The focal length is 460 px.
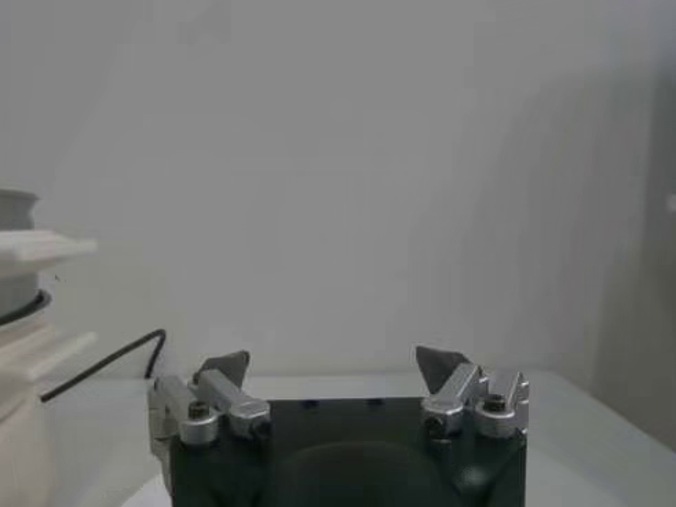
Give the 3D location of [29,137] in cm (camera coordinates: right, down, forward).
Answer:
(-36.0, -13.6, 51.5)

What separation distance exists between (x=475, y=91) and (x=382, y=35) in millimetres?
135

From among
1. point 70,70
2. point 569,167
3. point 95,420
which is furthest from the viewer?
point 569,167

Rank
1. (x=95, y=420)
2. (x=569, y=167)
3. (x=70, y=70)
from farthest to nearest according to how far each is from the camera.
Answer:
(x=569, y=167) > (x=70, y=70) > (x=95, y=420)

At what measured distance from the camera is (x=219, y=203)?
54.7cm

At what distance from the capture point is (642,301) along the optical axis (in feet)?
2.054

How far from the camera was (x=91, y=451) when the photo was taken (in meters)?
0.387

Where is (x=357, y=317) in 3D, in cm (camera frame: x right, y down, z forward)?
(2.4, 8.2, 58.0)

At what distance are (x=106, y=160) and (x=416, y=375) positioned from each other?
457 millimetres

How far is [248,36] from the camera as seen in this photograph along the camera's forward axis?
0.527 meters

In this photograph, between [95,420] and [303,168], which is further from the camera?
[303,168]

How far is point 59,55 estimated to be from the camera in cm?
50.5

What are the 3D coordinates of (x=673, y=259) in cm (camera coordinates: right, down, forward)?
(45.6, 0.9, 62.6)

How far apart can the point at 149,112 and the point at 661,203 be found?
66.8 centimetres

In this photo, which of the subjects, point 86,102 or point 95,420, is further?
point 86,102

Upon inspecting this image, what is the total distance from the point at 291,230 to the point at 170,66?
0.236 meters

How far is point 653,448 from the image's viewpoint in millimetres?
398

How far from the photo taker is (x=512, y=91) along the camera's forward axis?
578mm

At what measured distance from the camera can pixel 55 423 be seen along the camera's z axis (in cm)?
43.7

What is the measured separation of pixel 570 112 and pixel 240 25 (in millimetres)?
425

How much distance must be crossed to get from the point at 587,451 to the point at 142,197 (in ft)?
1.736

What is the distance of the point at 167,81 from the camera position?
522 millimetres
